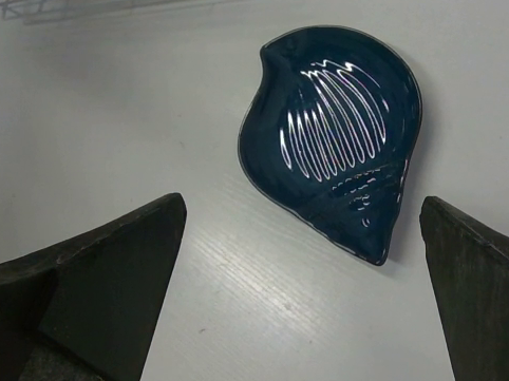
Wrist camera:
Counting only the direction the gripper points, the dark-teal leaf-shaped plate at (334, 139) is ahead of the jaw tips by 14.6 cm.
Lining my fingers up with the dark-teal leaf-shaped plate at (334, 139) takes a sideways move of 1.9 cm to the right.
